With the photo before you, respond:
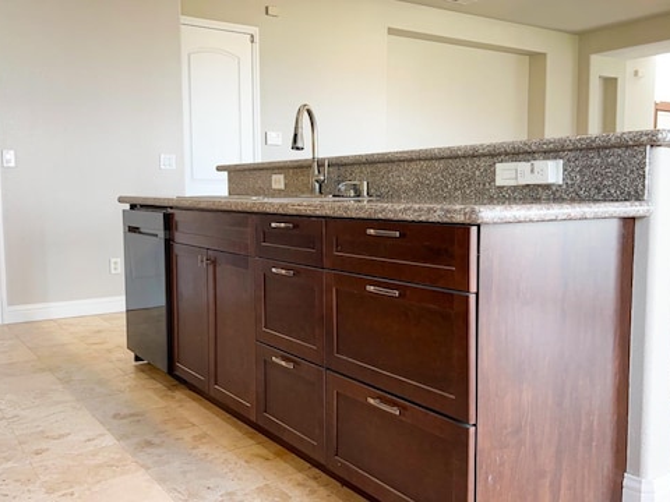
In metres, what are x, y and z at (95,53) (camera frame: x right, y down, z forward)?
(-1.63, -1.35, 4.56)

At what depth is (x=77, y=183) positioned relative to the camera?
15.0ft

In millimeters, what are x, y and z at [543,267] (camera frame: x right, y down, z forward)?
(479, 37, 1518)

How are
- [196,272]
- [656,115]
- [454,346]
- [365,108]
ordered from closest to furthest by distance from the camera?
1. [454,346]
2. [196,272]
3. [365,108]
4. [656,115]

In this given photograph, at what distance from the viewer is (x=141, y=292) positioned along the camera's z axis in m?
3.24

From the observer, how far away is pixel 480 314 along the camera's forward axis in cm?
141

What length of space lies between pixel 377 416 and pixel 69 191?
3.53 meters

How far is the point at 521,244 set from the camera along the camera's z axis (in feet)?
4.81

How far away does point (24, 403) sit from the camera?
2.81 meters

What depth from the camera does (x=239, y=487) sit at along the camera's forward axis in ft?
6.61

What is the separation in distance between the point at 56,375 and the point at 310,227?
1925 mm

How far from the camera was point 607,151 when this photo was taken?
5.63 feet

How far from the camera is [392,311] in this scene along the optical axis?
5.31 feet

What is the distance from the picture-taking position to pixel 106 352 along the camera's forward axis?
12.0 ft

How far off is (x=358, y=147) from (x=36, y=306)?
10.3 feet

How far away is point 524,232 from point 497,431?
443 mm

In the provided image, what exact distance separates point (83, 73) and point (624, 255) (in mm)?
3933

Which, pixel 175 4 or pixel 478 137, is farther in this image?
pixel 478 137

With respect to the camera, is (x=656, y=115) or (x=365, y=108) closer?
(x=365, y=108)

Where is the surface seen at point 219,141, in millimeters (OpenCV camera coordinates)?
(-936, -891, 5419)

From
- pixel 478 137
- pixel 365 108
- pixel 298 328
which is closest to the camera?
pixel 298 328

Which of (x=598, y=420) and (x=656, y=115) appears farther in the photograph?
(x=656, y=115)

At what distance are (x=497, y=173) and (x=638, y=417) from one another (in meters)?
0.78
